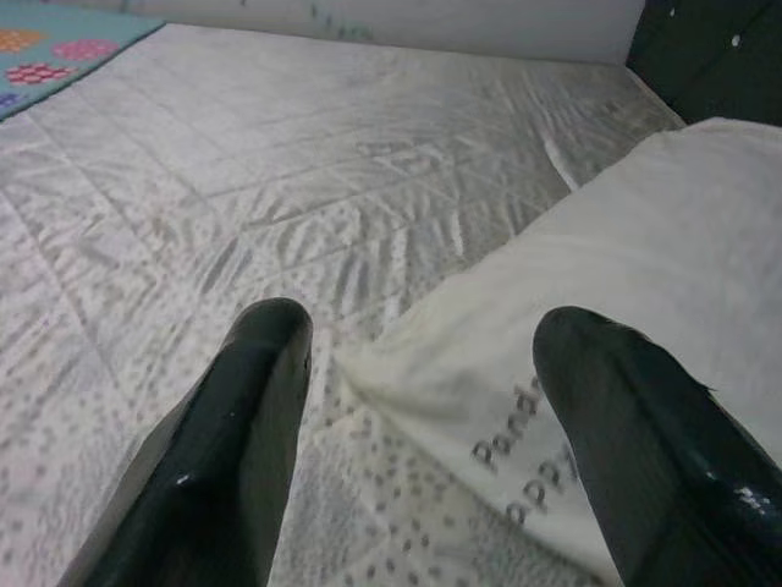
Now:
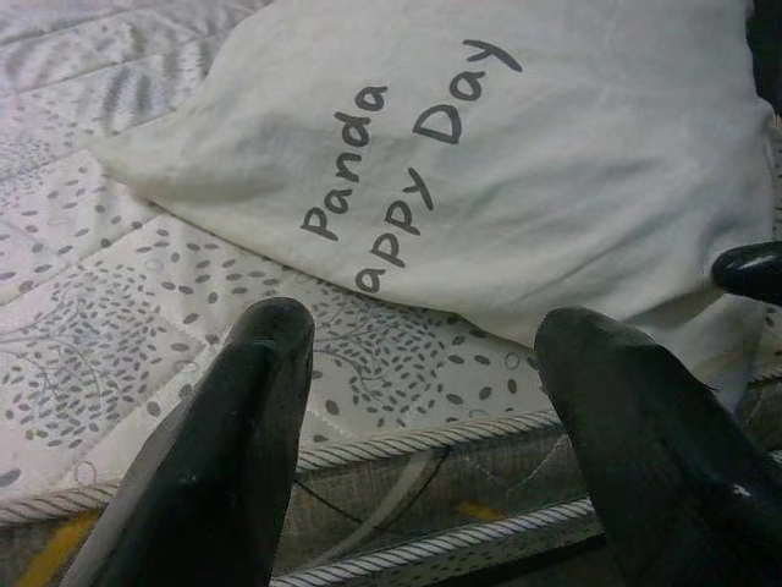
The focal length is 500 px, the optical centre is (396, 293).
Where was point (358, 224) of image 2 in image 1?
[515, 467]
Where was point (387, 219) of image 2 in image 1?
[539, 472]
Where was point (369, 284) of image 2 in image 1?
[516, 516]
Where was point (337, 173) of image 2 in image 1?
[507, 426]
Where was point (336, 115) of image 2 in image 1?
[515, 387]
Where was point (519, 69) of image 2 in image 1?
hidden
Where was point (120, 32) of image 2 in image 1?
[352, 216]
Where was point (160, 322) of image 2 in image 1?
[360, 505]
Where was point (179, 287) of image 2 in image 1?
[375, 476]
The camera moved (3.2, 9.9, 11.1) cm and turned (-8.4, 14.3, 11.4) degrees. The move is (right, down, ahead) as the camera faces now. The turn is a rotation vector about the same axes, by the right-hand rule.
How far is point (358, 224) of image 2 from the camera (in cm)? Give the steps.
In image 1: (515, 467)
Lens distortion: small
Corrected for the turn = (515, 467) rotated by (8.4, -14.3, -11.4) degrees = (409, 371)
Disparity in y = 371 - 224 = 147 px
Pixels from centre = 371 - 293 = 78 px
Depth = (focal length * move down - pixels from centre * move ahead) / disparity = (500 * 9.9 - 78 * 11.1) / 147 = (4950 - 865.8) / 147 = 4084.2 / 147 = 27.8 cm
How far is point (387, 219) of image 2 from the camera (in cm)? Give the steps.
In image 1: (539, 472)
Lens distortion: small
Corrected for the turn = (539, 472) rotated by (8.4, -14.3, -11.4) degrees = (431, 370)
Disparity in y = 370 - 219 = 151 px
Pixels from centre = 370 - 293 = 77 px
Depth = (focal length * move down - pixels from centre * move ahead) / disparity = (500 * 9.9 - 77 * 11.1) / 151 = (4950 - 854.7) / 151 = 4095.3 / 151 = 27.1 cm
